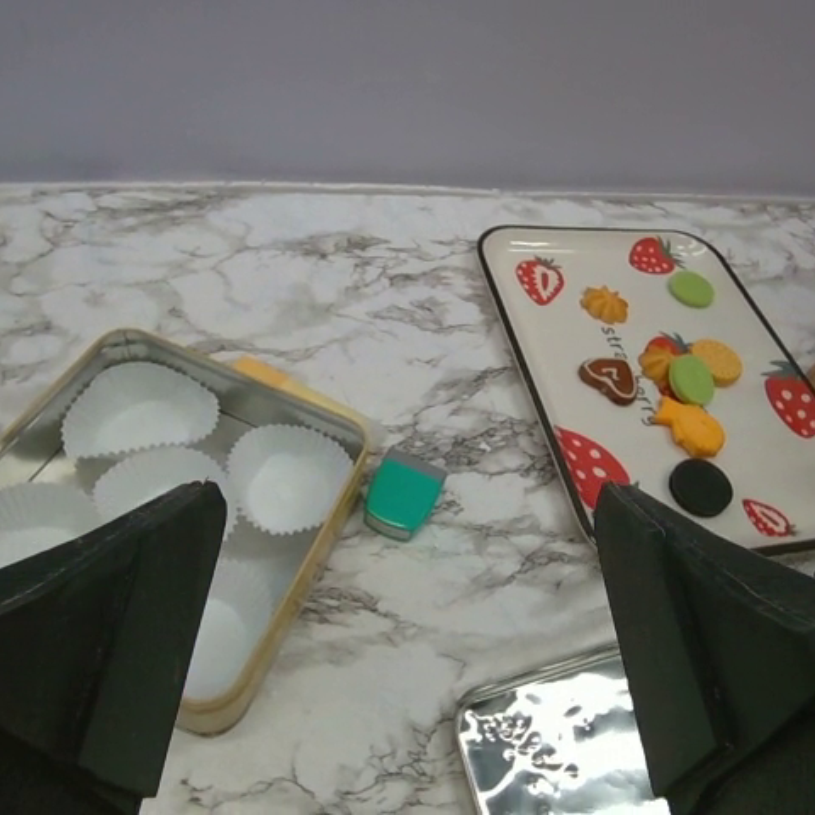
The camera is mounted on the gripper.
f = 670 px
(1) Which way should the camera pan to bring the cups to the centre of the view, right or left?
Solution: left
(2) If the teal block at (403, 496) started tipping sideways toward the cups, which side of the teal block at (403, 496), right or left as the camera sees it, would need a brace?
Solution: left
(3) If you stood in front of the camera facing into its lens, which hand would be on the side of the tray at (567, 338): left or right?
Solution: left
